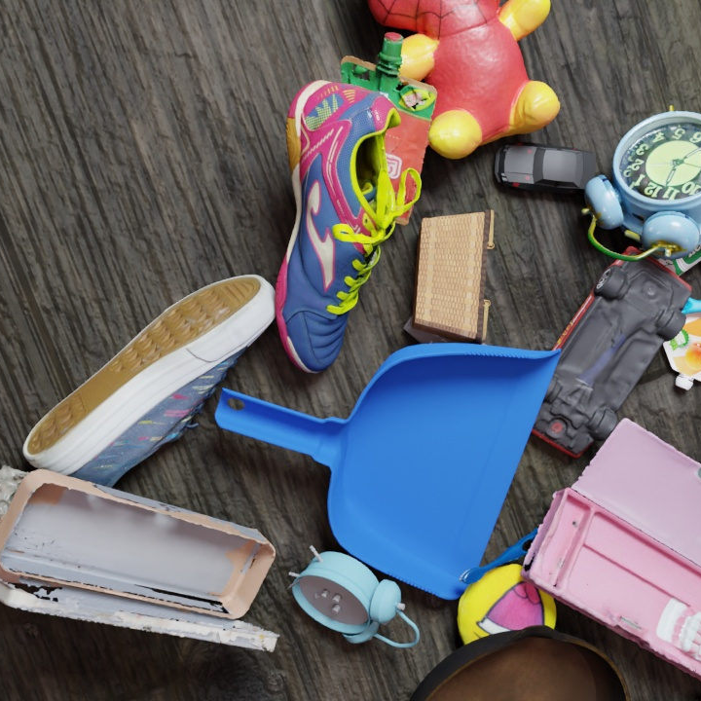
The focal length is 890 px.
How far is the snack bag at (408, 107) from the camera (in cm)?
72.7
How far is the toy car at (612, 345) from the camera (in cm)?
79.9
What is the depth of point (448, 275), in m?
0.740
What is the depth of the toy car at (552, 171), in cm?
79.7
